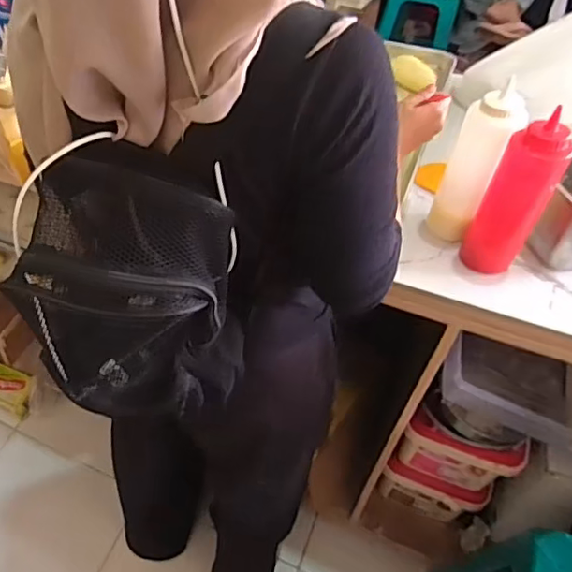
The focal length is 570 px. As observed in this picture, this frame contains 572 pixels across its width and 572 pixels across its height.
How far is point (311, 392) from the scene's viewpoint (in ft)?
2.64

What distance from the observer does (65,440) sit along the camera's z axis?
1.36 metres

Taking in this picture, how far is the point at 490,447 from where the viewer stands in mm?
1056

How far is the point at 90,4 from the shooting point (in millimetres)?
383

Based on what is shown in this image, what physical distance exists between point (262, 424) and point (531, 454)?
59.3 centimetres

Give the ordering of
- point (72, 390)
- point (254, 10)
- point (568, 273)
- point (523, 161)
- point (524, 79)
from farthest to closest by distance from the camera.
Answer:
point (524, 79) → point (568, 273) → point (523, 161) → point (72, 390) → point (254, 10)

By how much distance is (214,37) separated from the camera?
421 mm

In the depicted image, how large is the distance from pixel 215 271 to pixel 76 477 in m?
1.02

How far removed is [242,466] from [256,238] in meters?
0.43

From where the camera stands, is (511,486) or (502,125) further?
(511,486)

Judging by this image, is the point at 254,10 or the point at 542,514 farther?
the point at 542,514

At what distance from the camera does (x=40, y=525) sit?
1.25m

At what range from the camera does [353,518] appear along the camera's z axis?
4.258 feet

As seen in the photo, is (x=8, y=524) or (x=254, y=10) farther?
(x=8, y=524)

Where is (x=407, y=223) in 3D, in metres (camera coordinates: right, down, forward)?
(0.167, -0.091, 0.898)

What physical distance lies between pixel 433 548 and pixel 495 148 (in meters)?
0.91

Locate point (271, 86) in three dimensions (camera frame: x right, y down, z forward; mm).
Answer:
(-16, -155, 451)

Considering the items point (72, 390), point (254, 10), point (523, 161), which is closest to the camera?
point (254, 10)

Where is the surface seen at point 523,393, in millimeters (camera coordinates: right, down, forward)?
(379, 183, 1055)

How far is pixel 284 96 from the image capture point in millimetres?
453

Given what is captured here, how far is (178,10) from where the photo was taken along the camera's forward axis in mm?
420

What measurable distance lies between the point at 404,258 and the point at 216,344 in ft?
1.15

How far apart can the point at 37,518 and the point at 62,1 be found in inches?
48.41
